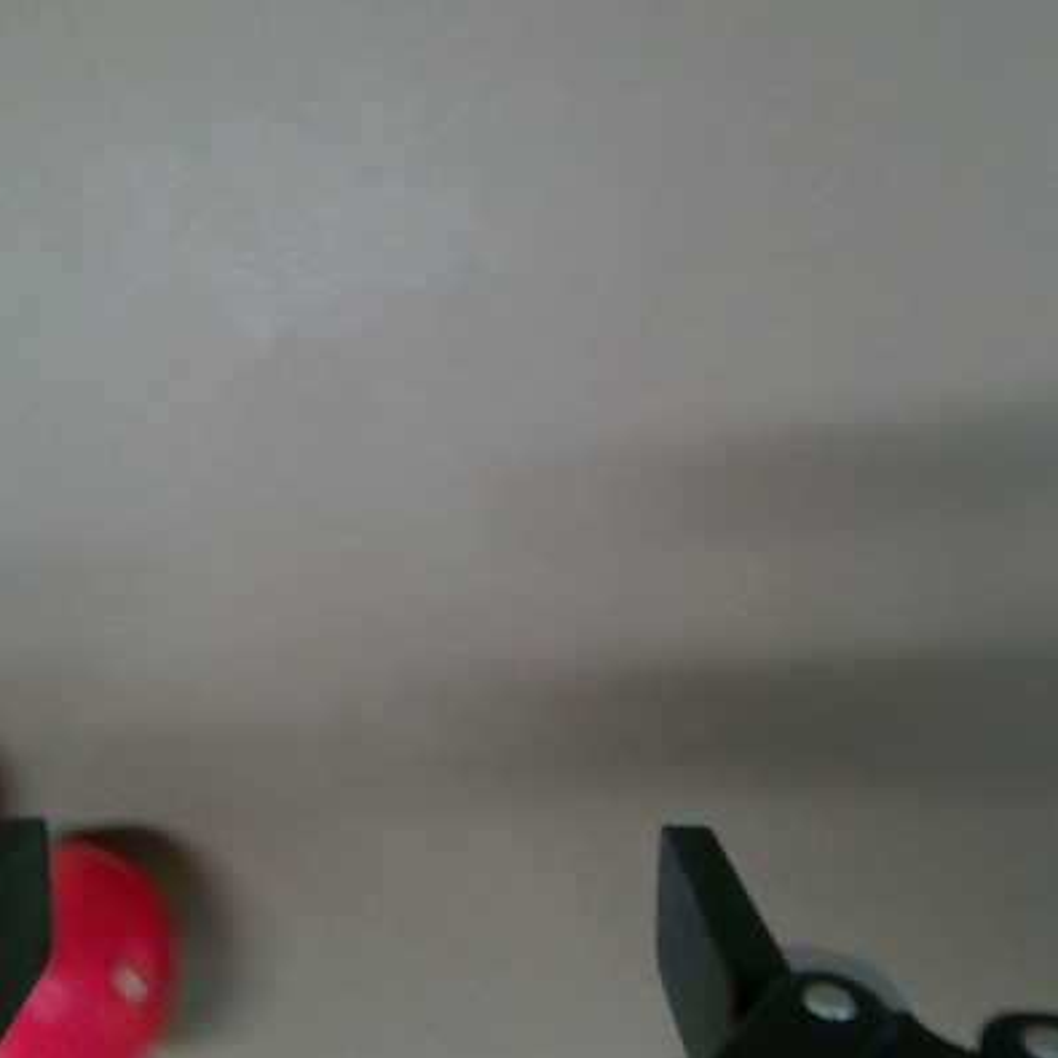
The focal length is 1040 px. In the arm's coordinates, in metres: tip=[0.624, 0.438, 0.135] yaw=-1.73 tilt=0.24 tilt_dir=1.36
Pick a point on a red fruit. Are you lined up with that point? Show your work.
Red fruit: pixel (92, 978)
Going straight down, the gripper lands at: (503, 627)
Gap right in the picture ≈ -0.106 m
Gap up in the picture ≈ -0.090 m
Picture right, in the arm's axes = (cos(yaw), sin(yaw)) = (cos(-1.73), sin(-1.73)) = (-0.159, -0.987)
Picture up, in the arm's axes = (-sin(yaw), cos(yaw)) = (0.987, -0.159)
Move = gap right * picture right + gap up * picture up = -0.106 * (-0.159, -0.987) + (-0.090) * (0.987, -0.159) = (-0.072, 0.119) m
New position = tip + move = (0.624, 0.438) + (-0.072, 0.119) = (0.552, 0.557) m
Distance to move = sqrt((-0.072)^2 + 0.119^2) = 0.139 m
Lined up (within 0.02 m)? 0.139 >= 0.02, so no
